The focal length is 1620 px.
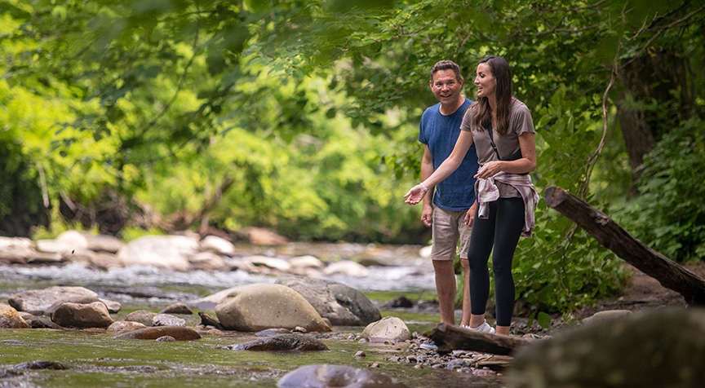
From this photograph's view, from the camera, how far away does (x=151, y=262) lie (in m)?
33.0

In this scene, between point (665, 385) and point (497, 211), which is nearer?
point (665, 385)

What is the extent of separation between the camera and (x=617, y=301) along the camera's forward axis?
16016 millimetres

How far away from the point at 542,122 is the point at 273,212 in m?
55.1

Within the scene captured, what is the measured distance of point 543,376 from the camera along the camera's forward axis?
166 inches

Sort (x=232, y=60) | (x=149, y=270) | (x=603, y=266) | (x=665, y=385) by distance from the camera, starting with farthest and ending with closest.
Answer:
(x=149, y=270) → (x=232, y=60) → (x=603, y=266) → (x=665, y=385)

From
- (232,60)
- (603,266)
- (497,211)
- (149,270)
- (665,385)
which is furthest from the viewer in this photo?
(149,270)

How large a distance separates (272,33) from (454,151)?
176 cm

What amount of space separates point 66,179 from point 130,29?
37.2 m

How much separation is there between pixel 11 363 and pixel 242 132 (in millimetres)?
46697

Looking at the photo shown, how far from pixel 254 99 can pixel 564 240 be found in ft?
26.3

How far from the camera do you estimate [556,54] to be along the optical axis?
49.6 ft

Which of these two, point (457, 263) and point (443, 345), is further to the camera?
point (457, 263)

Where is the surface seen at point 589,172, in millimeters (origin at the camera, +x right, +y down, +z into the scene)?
(1699, -155, 11641)

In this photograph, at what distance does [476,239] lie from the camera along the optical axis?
9.96 m

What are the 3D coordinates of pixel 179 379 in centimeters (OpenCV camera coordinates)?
(-82, 87, 765)

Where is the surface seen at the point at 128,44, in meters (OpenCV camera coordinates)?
(-0.89, -0.60, 6.48)

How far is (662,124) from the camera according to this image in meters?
19.4

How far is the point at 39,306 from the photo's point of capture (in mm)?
15508

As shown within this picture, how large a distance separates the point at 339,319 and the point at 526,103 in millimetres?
2730

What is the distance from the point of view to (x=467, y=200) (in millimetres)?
11055

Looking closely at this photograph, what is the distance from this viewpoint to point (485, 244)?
9930 millimetres

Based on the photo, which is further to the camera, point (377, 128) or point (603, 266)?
point (377, 128)
